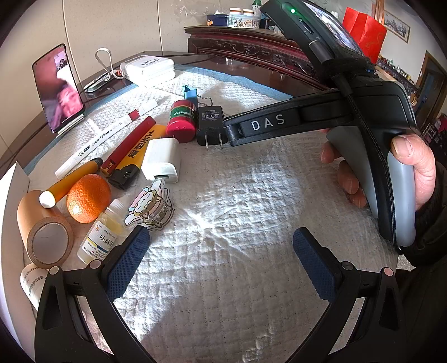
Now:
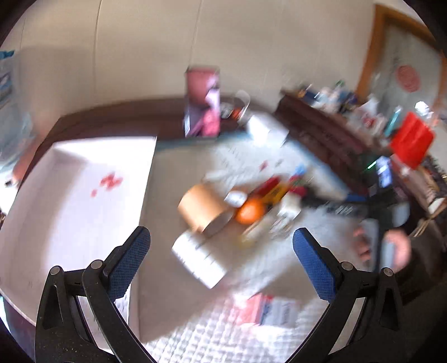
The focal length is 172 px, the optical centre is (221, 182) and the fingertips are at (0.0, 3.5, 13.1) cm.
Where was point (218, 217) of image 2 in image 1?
[30, 237]
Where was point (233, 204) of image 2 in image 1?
[45, 206]
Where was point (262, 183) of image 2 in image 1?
[123, 141]
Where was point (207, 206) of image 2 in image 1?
[24, 226]
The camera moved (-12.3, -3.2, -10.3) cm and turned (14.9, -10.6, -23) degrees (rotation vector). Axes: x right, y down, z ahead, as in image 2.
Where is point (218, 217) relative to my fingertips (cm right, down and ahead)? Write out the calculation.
Match in image 1: (30, 237)
Lens distortion: too large to triangulate
Depth by eye ≈ 17.8 cm
Right of the camera = (x - centre x) * depth / focal length = (218 - 221) * 17.8 / 172 = -0.3 cm
Down from the camera = (y - centre y) * depth / focal length = (217 - 182) * 17.8 / 172 = 3.6 cm
From the fingertips = (right, down, depth) - fingertips = (-0.3, 3.6, 17.8) - (0.0, 3.5, 13.1) = (-0.3, 0.1, 4.7) cm
Between the fingers? no
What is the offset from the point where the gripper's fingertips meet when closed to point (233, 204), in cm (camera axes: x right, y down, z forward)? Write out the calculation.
Match in image 1: (45, 206)
Lens distortion: too large to triangulate
Depth by eye ≈ 19.8 cm
Right of the camera = (x - centre x) * depth / focal length = (233 - 221) * 19.8 / 172 = 1.4 cm
Down from the camera = (y - centre y) * depth / focal length = (204 - 182) * 19.8 / 172 = 2.5 cm
From the fingertips = (right, down, depth) - fingertips = (1.4, 2.5, 19.8) - (0.0, 3.5, 13.1) = (1.4, -1.0, 6.7) cm
Between the fingers? no
